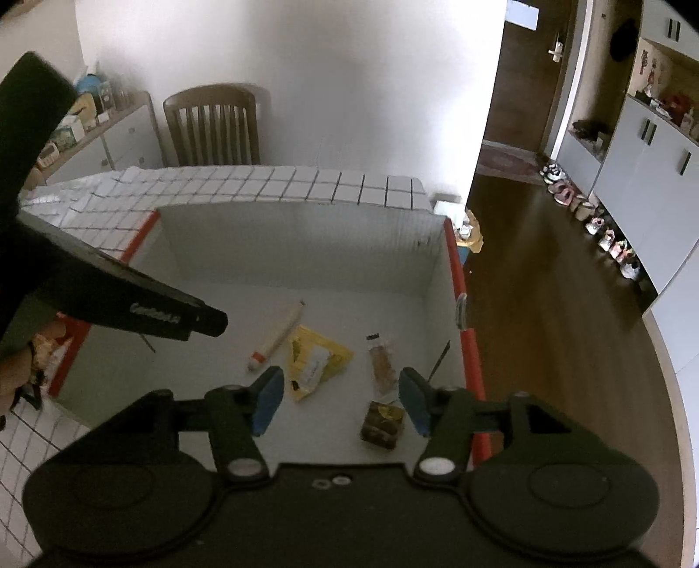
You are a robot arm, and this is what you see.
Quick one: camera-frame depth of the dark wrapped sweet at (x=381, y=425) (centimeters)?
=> 23.3 centimeters
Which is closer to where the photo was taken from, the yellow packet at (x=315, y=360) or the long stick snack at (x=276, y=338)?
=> the yellow packet
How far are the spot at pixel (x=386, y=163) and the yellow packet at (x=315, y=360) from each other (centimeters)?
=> 108.6 centimeters
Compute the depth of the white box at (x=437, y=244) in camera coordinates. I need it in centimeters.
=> 28.7 centimeters
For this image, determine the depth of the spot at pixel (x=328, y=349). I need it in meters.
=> 0.268 meters
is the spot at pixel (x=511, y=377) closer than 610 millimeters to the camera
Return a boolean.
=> false
